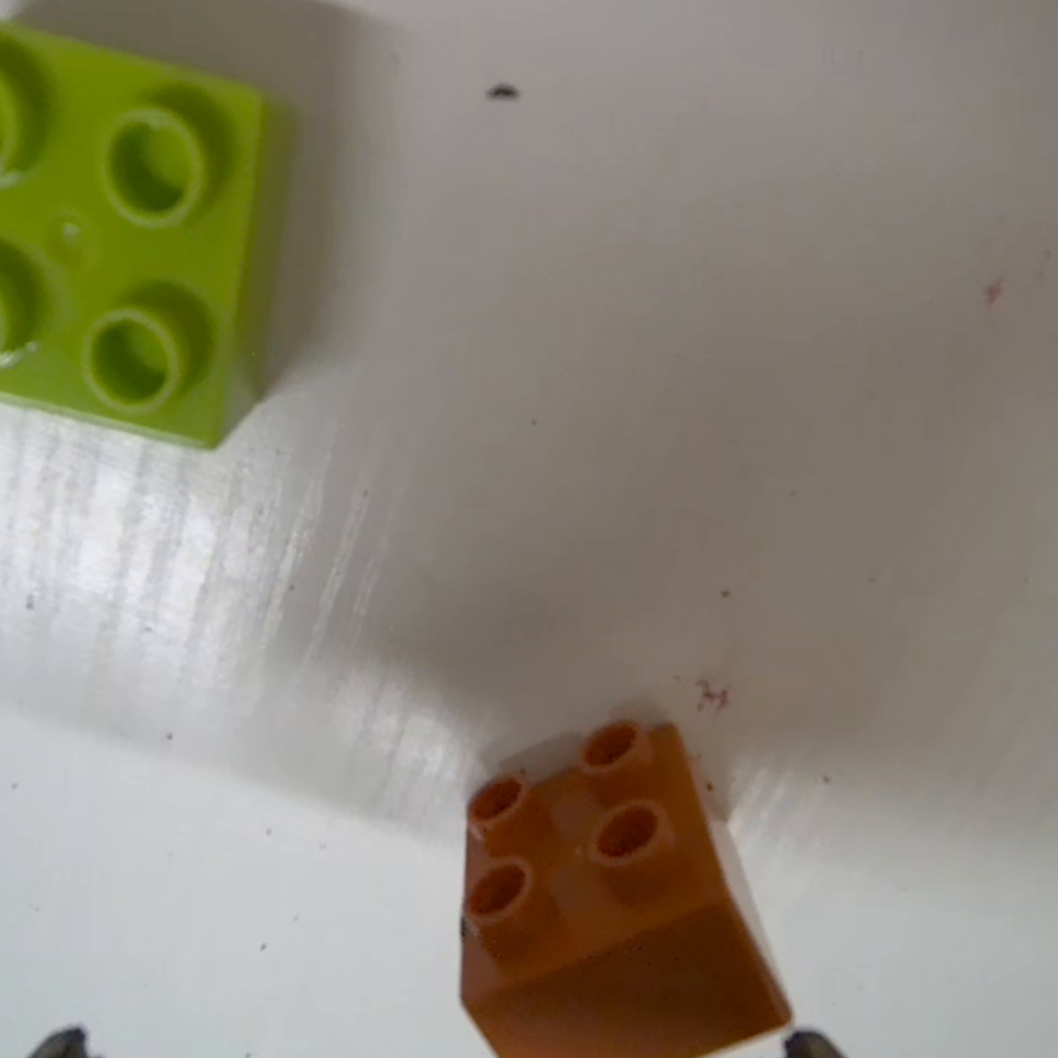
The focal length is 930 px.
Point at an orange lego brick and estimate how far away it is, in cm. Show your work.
Pixel: (618, 921)
Edges: (461, 969), (728, 863)
Size in pixels = sqrt((728 - 461)^2 + (969 - 863)^2) = 287 px
Real size: about 3.1 cm
Depth = focal length * real size / size in pixels = 930 * 3.1 / 287 = 10.0 cm
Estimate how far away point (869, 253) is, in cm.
10.6
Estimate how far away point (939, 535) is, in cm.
11.8
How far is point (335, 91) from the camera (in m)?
0.100
